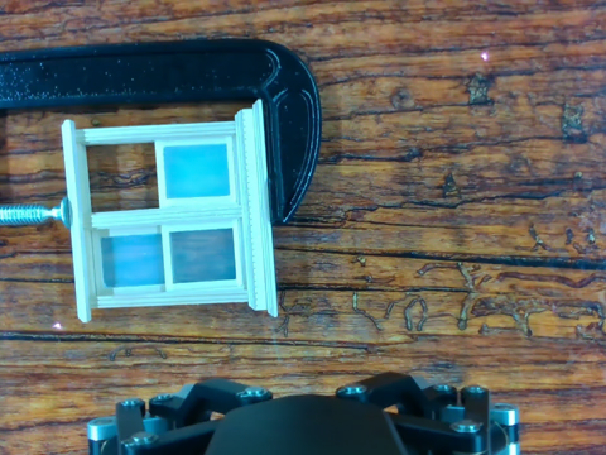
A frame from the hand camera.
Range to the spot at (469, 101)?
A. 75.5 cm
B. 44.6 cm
B
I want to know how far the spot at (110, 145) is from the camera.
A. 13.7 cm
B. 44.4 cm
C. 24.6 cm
B
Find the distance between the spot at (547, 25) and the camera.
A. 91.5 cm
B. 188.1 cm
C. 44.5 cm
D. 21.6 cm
C
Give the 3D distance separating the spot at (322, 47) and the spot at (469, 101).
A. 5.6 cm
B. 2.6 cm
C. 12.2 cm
C
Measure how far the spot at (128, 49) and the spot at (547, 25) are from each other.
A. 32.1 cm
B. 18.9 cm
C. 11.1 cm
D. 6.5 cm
A
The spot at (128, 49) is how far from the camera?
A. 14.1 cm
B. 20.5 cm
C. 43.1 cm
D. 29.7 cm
C
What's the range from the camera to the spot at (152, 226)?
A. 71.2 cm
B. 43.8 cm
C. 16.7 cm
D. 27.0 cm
B
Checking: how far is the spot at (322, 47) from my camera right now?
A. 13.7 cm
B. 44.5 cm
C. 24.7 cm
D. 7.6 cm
B
